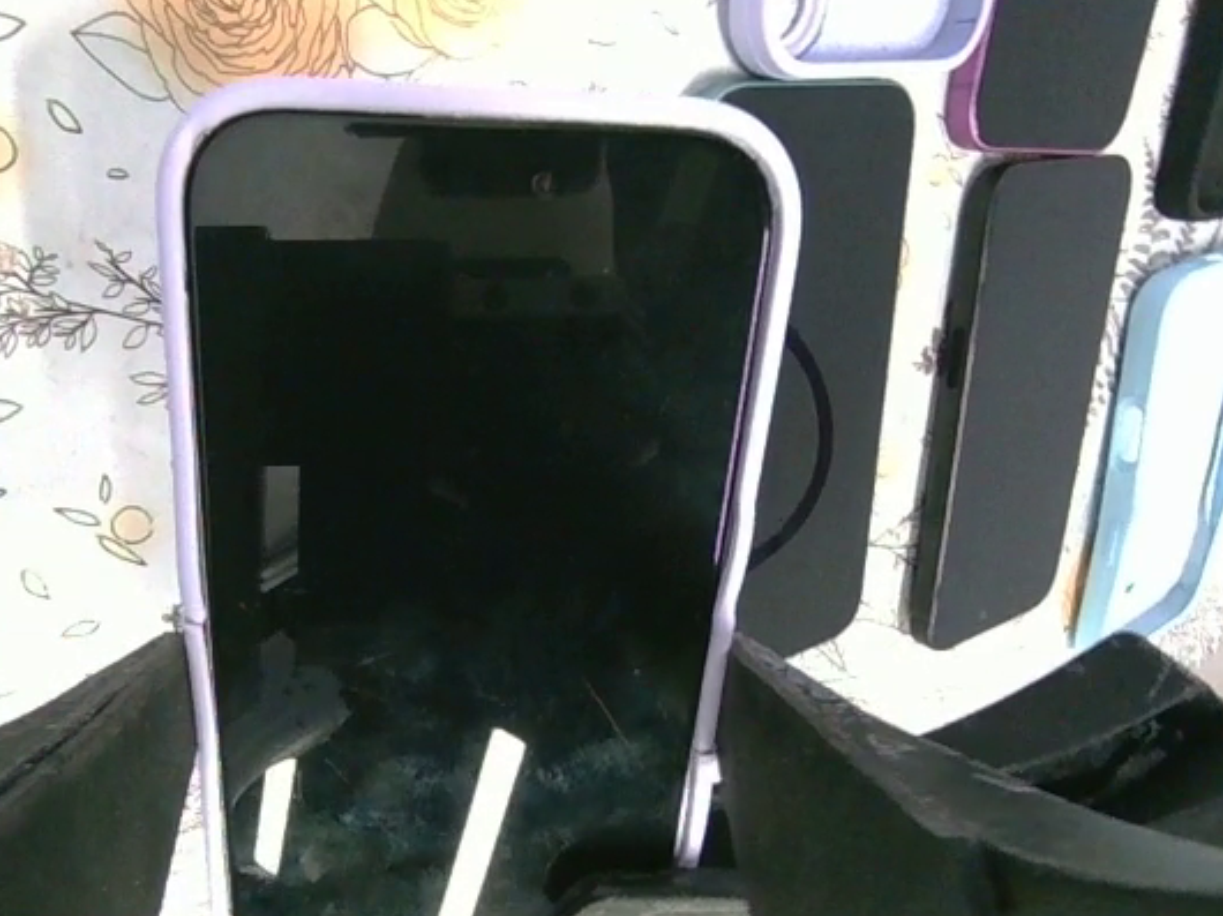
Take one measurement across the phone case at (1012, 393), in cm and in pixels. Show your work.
Real size ≈ 14.7 cm
Edge pixels: (968, 637), (1055, 160)
Apparent size = sqrt((1055 - 968)^2 + (637 - 160)^2) = 485 px
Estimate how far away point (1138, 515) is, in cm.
36.9
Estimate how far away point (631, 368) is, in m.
0.120
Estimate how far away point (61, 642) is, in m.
0.179
